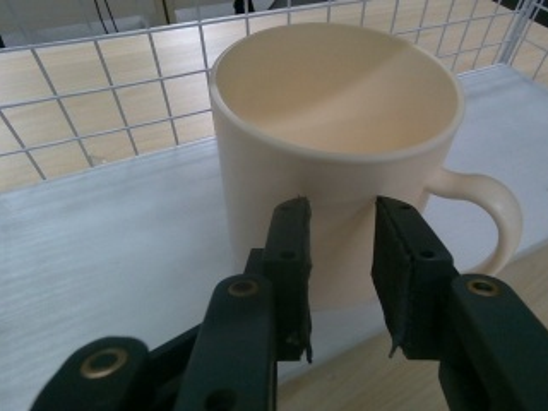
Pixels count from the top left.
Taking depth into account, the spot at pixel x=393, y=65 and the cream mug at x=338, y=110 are 0.033 meters apart.
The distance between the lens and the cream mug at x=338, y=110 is 0.178 meters.
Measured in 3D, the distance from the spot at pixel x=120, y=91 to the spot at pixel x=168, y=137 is 0.078 meters.
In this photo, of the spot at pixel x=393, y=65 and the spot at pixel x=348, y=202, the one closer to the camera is the spot at pixel x=348, y=202.
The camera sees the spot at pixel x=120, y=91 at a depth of 0.304 meters.
